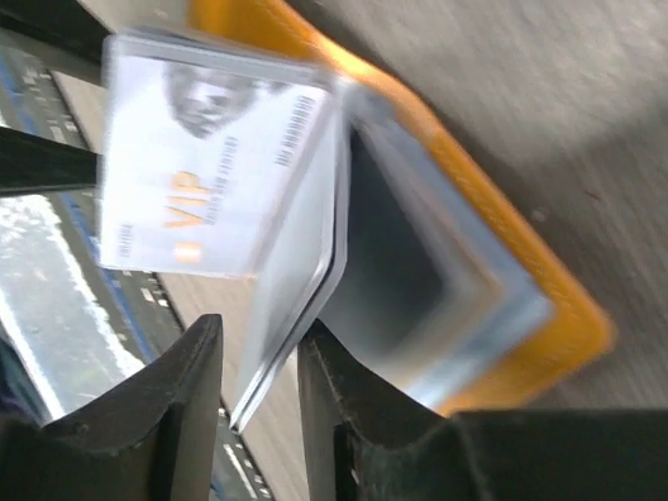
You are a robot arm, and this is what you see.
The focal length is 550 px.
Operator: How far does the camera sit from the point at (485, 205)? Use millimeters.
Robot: The point at (485, 205) sits about 131 mm away.
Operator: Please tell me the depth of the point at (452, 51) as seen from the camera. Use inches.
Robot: About 5 in from the camera.
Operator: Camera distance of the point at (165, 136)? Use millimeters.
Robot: It's roughly 145 mm from the lens.
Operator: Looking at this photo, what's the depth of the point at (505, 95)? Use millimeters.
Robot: The camera is 126 mm from the point at (505, 95).
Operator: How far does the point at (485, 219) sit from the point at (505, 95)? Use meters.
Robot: About 0.03 m.
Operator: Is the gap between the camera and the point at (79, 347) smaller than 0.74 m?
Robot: yes
